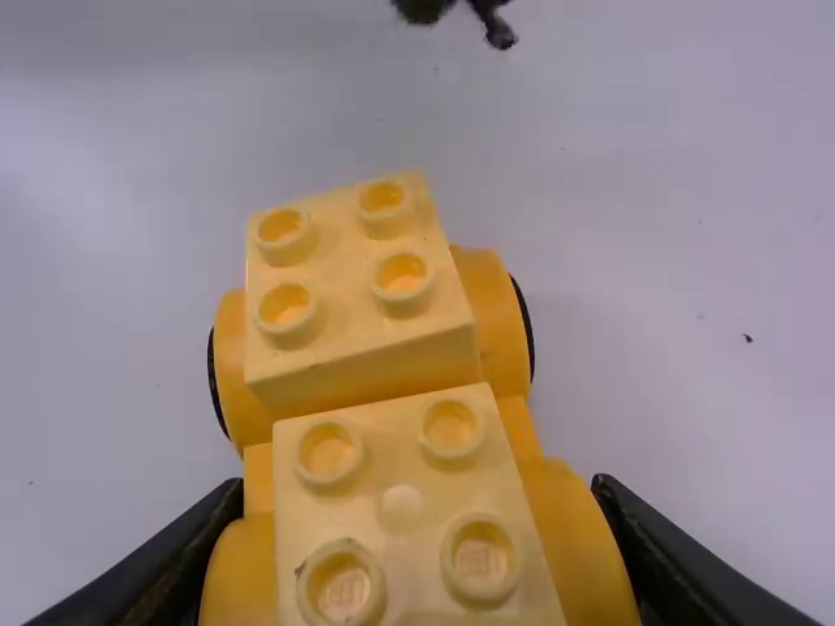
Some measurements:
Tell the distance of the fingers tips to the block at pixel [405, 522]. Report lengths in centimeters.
3.4cm.
